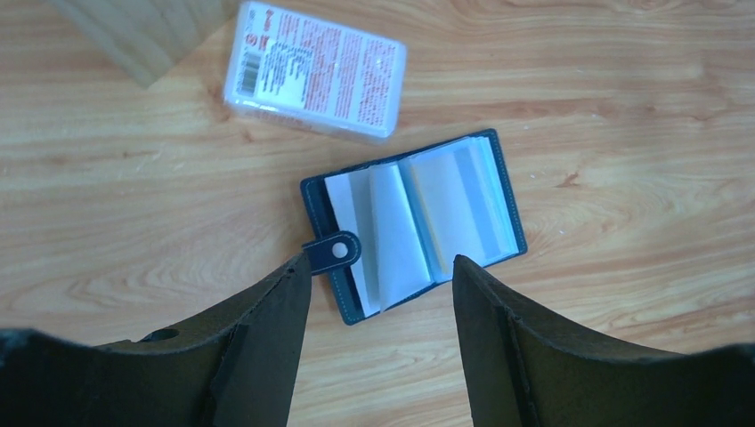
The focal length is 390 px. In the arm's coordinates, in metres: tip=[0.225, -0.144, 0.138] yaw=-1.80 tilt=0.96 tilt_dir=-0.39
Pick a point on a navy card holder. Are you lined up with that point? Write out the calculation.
Navy card holder: pixel (418, 223)
Going straight down, the gripper lands at: (349, 253)
Error right in the picture ~ 0.055 m
Error up in the picture ~ 0.020 m
Picture right, in the arm's axes = (cos(yaw), sin(yaw)) = (cos(-1.80), sin(-1.80)) = (-0.227, -0.974)
Picture up, in the arm's axes = (-sin(yaw), cos(yaw)) = (0.974, -0.227)
Move = error right * picture right + error up * picture up = 0.055 * (-0.227, -0.974) + 0.020 * (0.974, -0.227) = (0.007, -0.058) m
Goal = tip + move = (0.225, -0.144) + (0.007, -0.058) = (0.232, -0.202) m
Distance to move = sqrt(0.007**2 + (-0.058)**2) = 0.058 m
Lined up (within 0.02 m)? 0.058 >= 0.02, so no
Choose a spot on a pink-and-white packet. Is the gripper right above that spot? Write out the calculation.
Pink-and-white packet: pixel (316, 71)
Going straight down, the gripper lands at: (349, 253)
Error right in the picture ~ -0.021 m
Error up in the picture ~ 0.115 m
Picture right, in the arm's axes = (cos(yaw), sin(yaw)) = (cos(-1.80), sin(-1.80)) = (-0.227, -0.974)
Picture up, in the arm's axes = (-sin(yaw), cos(yaw)) = (0.974, -0.227)
Move = error right * picture right + error up * picture up = -0.021 * (-0.227, -0.974) + 0.115 * (0.974, -0.227) = (0.117, -0.006) m
Goal = tip + move = (0.225, -0.144) + (0.117, -0.006) = (0.342, -0.150) m
Distance to move = sqrt(0.117**2 + (-0.006)**2) = 0.117 m
Lined up (within 0.02 m)? 0.117 >= 0.02, so no
